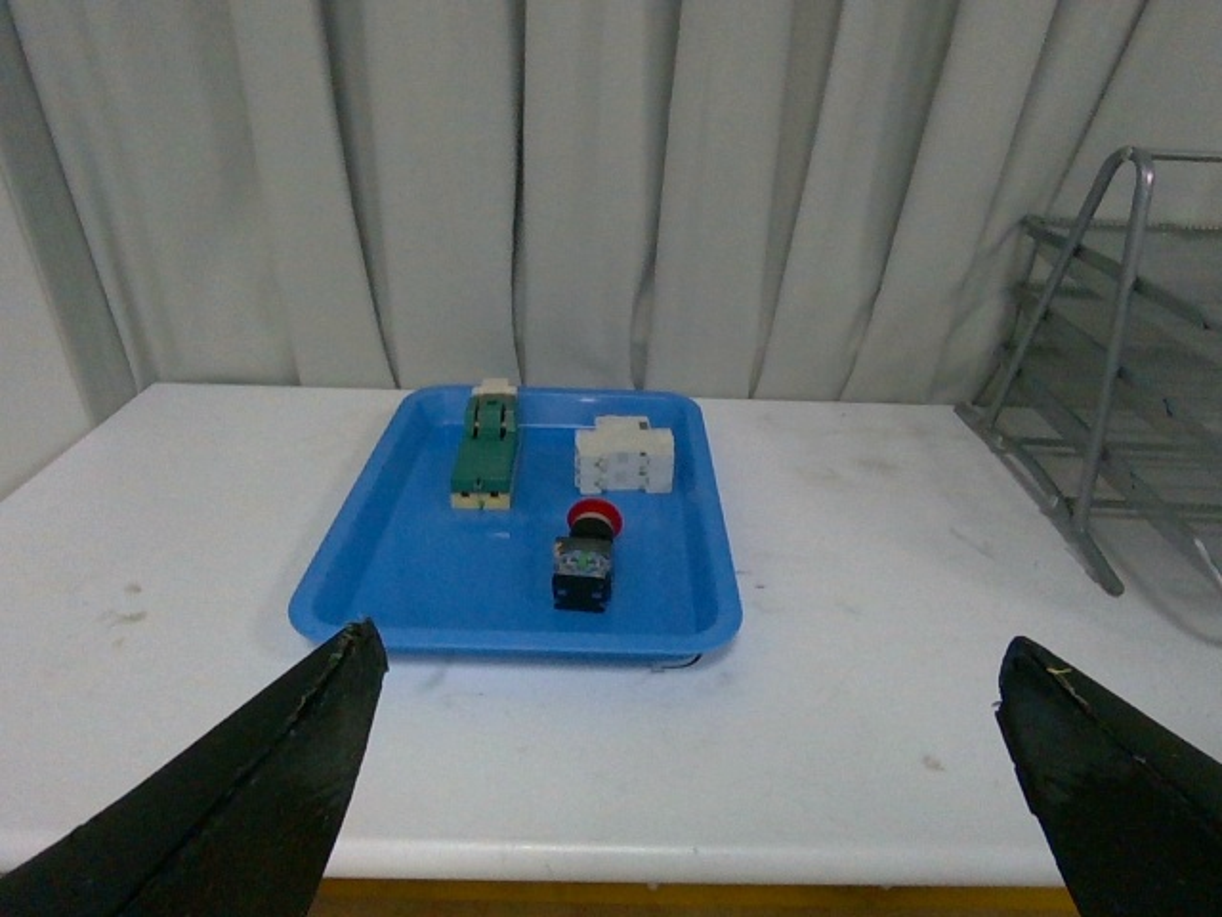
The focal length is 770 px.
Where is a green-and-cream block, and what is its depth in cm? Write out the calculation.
Location: (484, 447)
Edge pixels: (461, 442), (516, 449)
Span in pixels = √((516 − 461)² + (449 − 442)²) = 55 px
Actual span ≈ 4.5 cm
Depth = focal length × actual span / span in pixels = 770 × 4.5 / 55 = 63.0 cm
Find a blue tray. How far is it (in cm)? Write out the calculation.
Location: (401, 556)
Edge pixels: (340, 512), (727, 531)
Span in pixels = √((727 − 340)² + (531 − 512)²) = 387 px
Actual span ≈ 26.4 cm
Depth = focal length × actual span / span in pixels = 770 × 26.4 / 387 = 52.5 cm
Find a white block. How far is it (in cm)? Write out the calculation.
Location: (625, 459)
Edge pixels: (575, 454), (674, 454)
Span in pixels = 674 − 575 = 99 px
Actual span ≈ 7.6 cm
Depth = focal length × actual span / span in pixels = 770 × 7.6 / 99 = 59.1 cm
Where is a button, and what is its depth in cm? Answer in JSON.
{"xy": [585, 556], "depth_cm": 47.5}
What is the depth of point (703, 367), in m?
0.72
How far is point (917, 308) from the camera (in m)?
0.68
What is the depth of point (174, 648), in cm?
44.9
